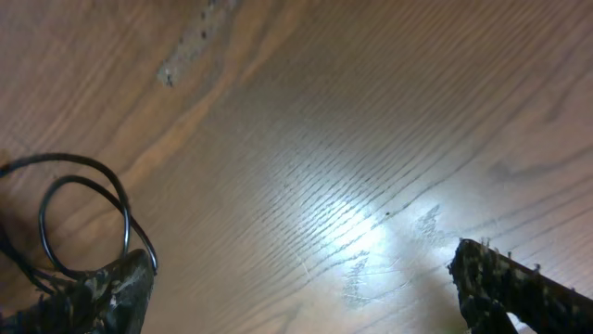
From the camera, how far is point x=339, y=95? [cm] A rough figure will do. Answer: Around 23cm.
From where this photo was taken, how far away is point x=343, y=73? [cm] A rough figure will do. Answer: The camera is 22cm from point x=343, y=73.
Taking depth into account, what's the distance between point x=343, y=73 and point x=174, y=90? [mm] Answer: 129mm or so.
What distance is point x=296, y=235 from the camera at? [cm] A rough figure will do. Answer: 27cm, roughly.
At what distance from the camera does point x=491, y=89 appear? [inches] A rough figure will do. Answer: Roughly 9in.
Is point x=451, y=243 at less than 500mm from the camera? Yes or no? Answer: Yes.
